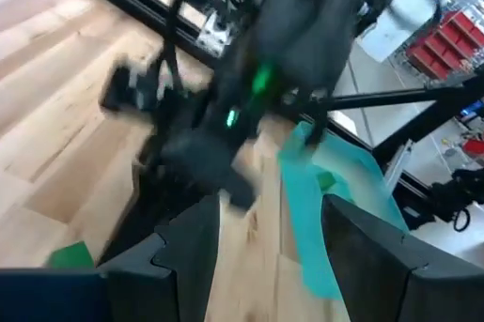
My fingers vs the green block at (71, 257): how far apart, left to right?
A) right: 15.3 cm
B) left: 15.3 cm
B) left: 15.3 cm
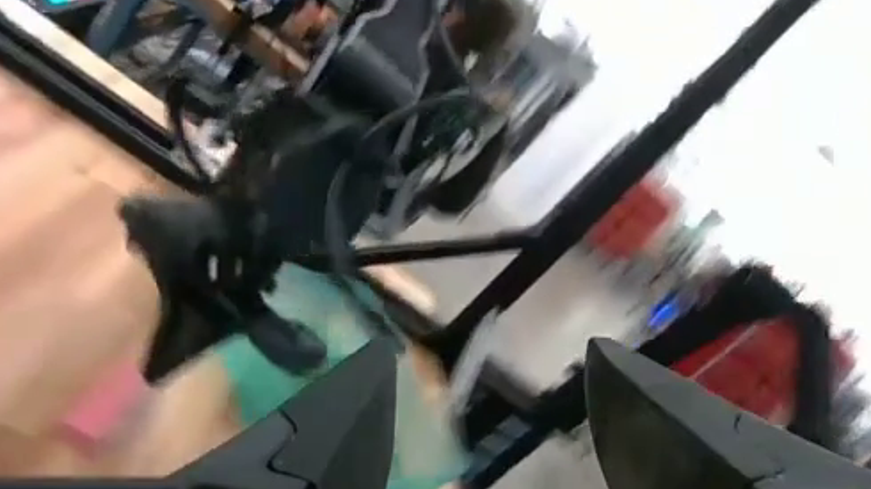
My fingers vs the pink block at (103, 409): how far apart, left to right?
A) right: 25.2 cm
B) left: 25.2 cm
B) left: 25.2 cm
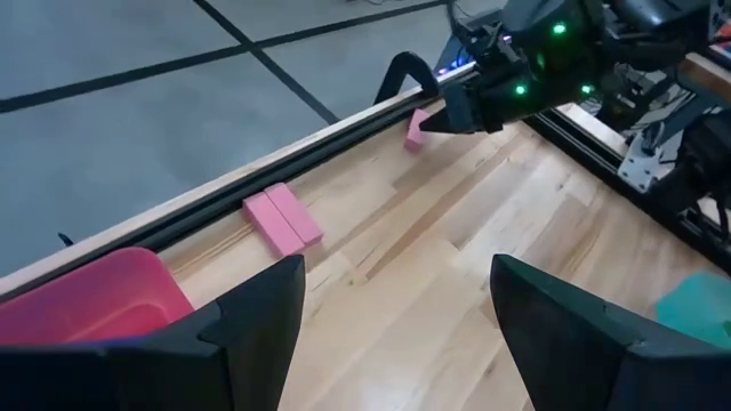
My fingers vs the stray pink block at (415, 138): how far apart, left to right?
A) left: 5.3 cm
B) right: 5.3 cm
B) right: 5.3 cm
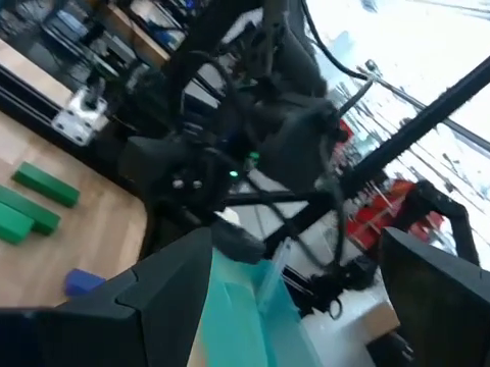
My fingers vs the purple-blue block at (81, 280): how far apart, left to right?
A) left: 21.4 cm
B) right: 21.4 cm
A) left: 21.4 cm
